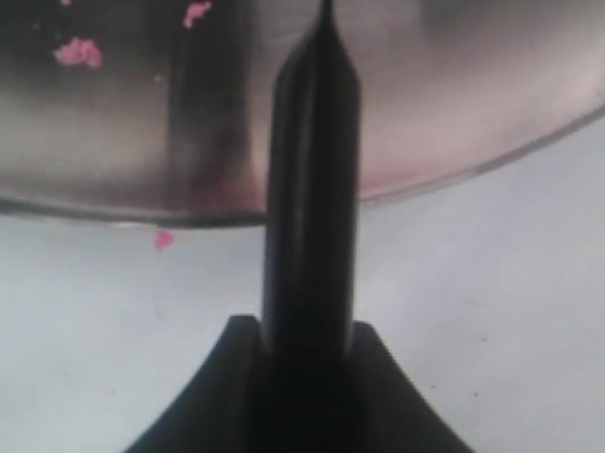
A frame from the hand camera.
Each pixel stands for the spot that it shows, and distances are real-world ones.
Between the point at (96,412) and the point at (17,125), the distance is 69 millimeters.
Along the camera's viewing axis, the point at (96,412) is 146 millimeters out.
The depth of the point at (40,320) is 131 millimeters.
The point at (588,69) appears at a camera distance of 134 millimeters.
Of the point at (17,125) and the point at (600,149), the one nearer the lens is the point at (17,125).
